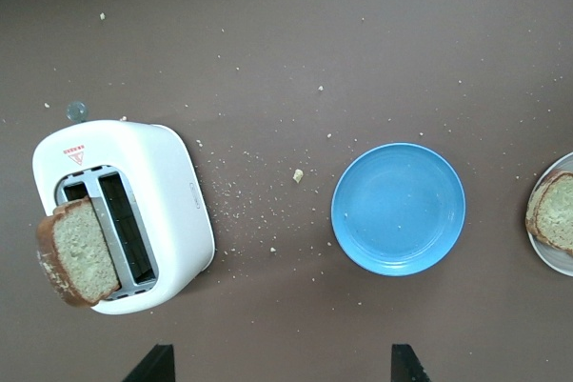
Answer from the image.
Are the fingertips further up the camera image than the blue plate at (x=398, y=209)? No.
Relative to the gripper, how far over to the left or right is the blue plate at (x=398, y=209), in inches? The left/right gap between the gripper fingers and the blue plate at (x=398, y=209) measures 6 in to the right.
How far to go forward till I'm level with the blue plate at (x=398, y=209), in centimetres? The fingertips would draw level with the blue plate at (x=398, y=209) after a forward move of 40 cm.
